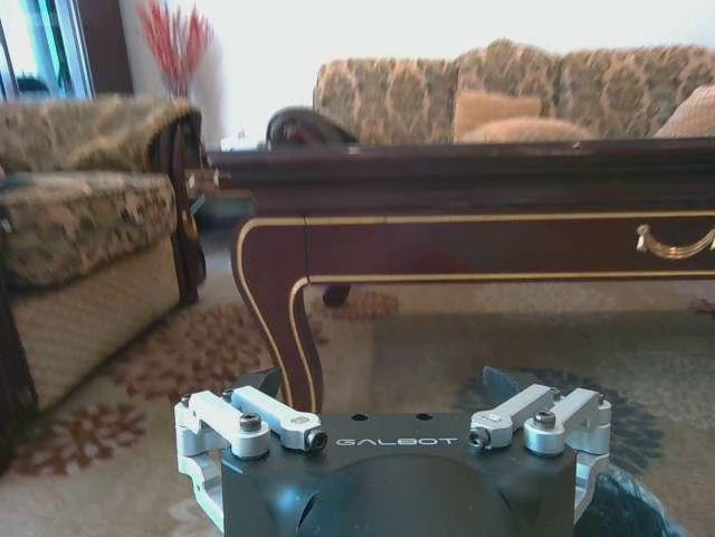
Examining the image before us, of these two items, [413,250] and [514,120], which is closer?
[413,250]

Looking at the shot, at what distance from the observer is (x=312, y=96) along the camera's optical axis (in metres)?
2.41

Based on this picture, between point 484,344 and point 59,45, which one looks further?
point 59,45

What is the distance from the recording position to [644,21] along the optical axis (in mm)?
2429

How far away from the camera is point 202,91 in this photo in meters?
2.65

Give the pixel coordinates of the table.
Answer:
(480, 180)

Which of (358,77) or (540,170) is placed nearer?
(540,170)

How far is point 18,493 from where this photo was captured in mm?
697

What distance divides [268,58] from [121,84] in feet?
2.83

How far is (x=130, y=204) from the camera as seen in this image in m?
1.00

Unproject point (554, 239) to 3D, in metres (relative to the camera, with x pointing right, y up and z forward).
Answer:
(0.293, 0.052, 0.660)

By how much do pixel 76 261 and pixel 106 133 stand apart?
578 mm

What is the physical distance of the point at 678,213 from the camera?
25.14 inches

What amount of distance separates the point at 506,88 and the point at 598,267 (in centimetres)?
191.7

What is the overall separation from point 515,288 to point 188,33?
7.557 ft

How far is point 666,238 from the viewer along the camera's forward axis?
2.142ft

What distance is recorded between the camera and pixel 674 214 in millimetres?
639

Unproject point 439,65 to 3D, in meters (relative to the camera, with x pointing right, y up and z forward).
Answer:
(0.422, 1.103, 2.312)
